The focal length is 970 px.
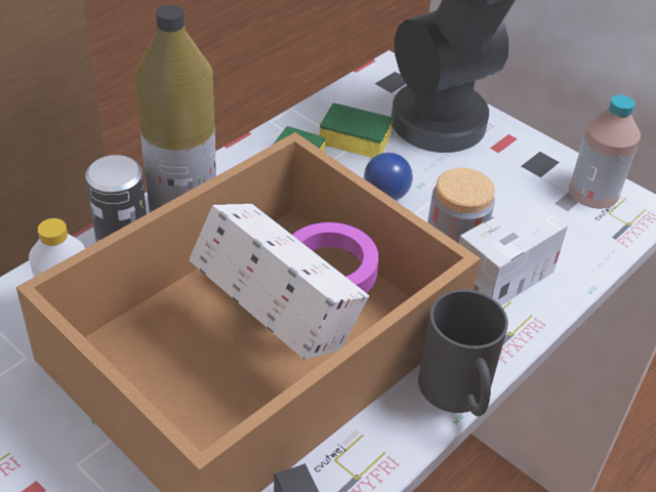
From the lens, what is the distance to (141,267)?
1.126 m

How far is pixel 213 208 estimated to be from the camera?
104.4 centimetres

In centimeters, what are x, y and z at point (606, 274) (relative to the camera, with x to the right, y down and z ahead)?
(35.6, 3.6, 124.3)

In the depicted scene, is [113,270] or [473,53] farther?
[473,53]

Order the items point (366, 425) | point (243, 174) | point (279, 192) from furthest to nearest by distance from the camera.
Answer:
point (279, 192) → point (243, 174) → point (366, 425)

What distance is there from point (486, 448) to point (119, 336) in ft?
4.067

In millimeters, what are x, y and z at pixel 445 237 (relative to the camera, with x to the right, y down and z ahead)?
(133, -10, 1101)

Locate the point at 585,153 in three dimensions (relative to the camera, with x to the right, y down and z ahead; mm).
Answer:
(343, -123, 1293)

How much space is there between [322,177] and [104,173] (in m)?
0.264

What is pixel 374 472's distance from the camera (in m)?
1.015

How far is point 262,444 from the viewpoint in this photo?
934mm

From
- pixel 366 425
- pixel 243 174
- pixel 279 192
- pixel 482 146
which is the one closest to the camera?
pixel 366 425

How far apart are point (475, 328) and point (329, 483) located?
0.239 meters

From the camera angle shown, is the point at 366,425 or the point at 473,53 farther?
the point at 473,53

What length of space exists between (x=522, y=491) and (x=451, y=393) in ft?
3.706

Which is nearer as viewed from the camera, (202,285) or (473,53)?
(202,285)

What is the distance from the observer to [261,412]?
0.916 m

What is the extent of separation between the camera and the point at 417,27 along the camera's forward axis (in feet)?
4.283

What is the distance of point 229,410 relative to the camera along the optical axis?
3.469 feet

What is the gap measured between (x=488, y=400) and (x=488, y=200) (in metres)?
0.277

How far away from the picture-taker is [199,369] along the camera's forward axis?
1.095 m

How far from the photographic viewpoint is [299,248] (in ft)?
3.421

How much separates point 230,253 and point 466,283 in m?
0.268
